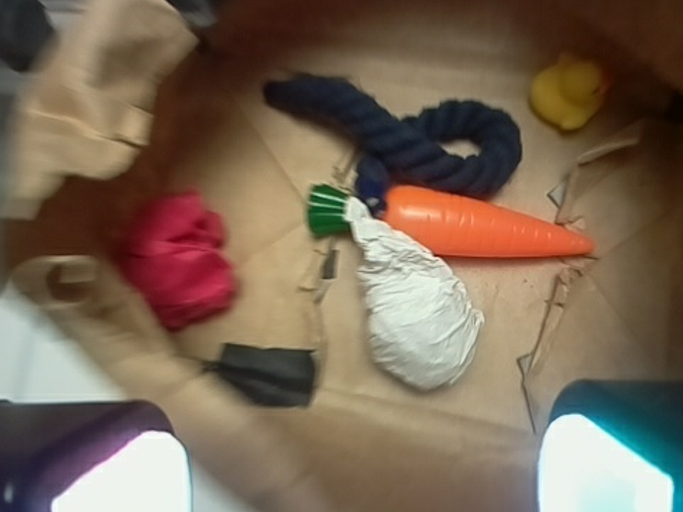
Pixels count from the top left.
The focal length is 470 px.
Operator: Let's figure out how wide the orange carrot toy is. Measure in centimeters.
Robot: It's about 2.4 cm across.
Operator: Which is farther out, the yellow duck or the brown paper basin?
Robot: The yellow duck is more distant.
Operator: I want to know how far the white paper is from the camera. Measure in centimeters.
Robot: Somewhere near 17.8 cm.
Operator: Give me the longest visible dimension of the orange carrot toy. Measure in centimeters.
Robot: Roughly 9.6 cm.
